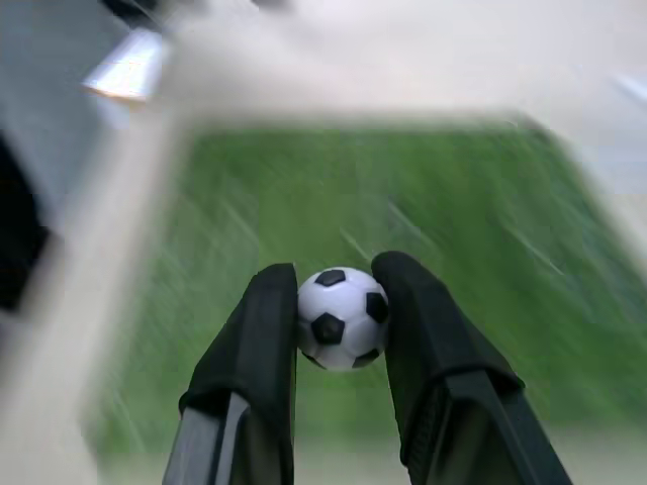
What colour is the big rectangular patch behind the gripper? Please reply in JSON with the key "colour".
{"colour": "green"}
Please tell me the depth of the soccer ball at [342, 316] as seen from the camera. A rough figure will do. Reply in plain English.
Around 8 centimetres.
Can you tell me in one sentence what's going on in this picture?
A black two-fingered gripper holds a small black-and-white soccer ball above a blurry green, grass-like patch on a pale surface.
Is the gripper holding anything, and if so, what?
Yes, a small soccer ball
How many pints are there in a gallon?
Eight pints
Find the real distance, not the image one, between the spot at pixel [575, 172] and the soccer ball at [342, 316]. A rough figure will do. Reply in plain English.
That's roughly 21 centimetres.
